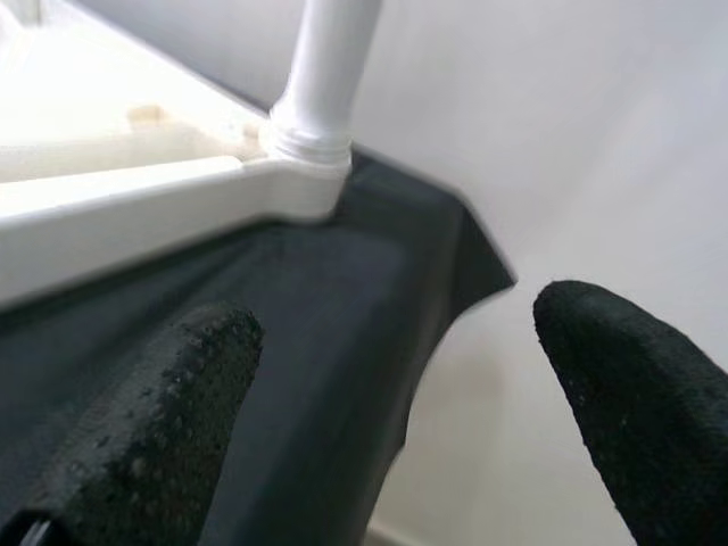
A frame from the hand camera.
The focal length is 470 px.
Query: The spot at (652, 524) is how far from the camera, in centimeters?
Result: 6.6 cm
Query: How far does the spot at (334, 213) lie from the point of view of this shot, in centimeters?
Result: 30.2 cm
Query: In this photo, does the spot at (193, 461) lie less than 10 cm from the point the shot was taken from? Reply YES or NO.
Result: YES
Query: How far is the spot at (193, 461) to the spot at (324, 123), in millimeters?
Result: 237 mm
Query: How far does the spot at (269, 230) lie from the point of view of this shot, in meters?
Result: 0.261 m
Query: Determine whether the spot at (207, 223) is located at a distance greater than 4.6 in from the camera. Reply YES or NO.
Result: YES
